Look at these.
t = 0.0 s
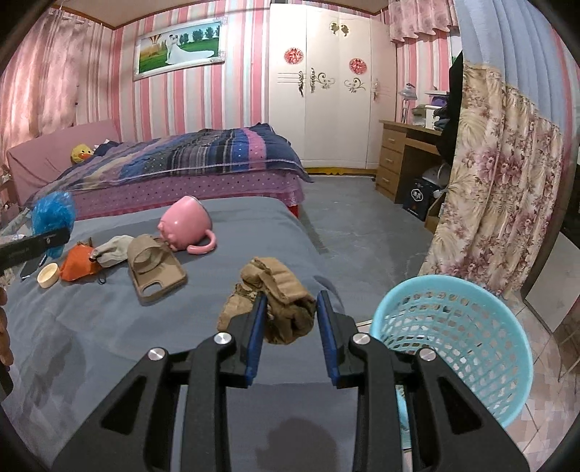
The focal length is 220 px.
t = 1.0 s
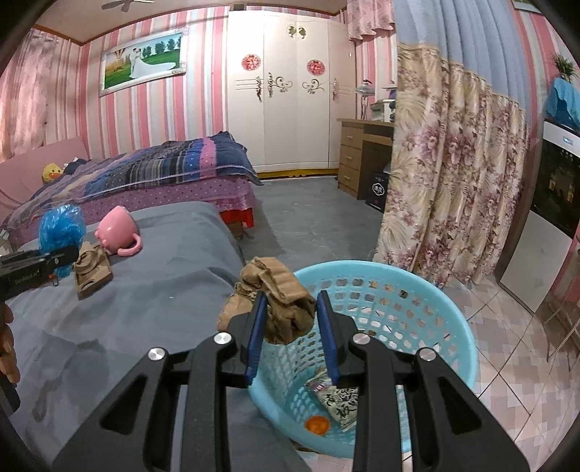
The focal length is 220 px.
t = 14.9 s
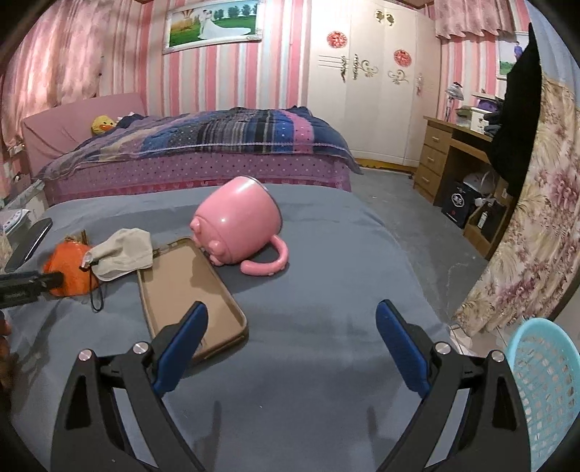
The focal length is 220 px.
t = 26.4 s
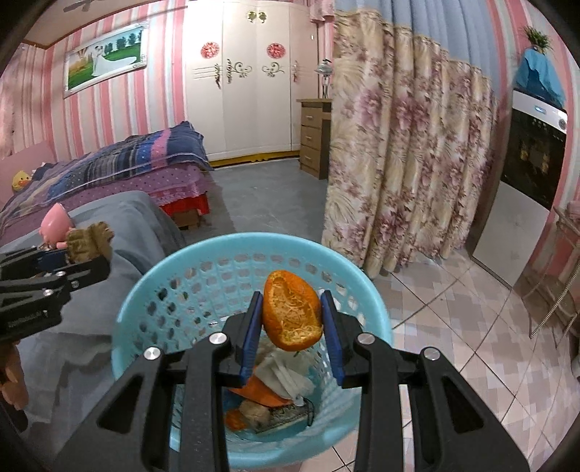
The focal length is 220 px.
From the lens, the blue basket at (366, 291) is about 19.4 cm away.
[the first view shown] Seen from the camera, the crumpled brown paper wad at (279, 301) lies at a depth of 10.8 cm.
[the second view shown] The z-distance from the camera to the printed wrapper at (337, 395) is 29.8 cm.
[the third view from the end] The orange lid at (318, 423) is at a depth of 27.2 cm.
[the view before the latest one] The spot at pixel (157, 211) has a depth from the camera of 25.4 cm.
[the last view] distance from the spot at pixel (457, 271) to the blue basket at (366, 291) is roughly 107.3 cm
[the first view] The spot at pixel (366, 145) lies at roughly 243.9 cm from the camera.
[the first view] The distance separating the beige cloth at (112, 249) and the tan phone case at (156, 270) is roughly 10.8 cm.
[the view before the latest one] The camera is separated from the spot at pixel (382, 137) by 213.5 cm.
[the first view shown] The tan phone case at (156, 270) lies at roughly 28.5 cm from the camera.
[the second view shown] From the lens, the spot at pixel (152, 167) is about 97.1 cm away.
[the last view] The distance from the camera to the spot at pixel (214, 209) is 146.9 cm.
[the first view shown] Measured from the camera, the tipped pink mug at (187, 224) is 31.8 cm away.
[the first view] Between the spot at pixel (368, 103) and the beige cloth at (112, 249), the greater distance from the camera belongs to the spot at pixel (368, 103).
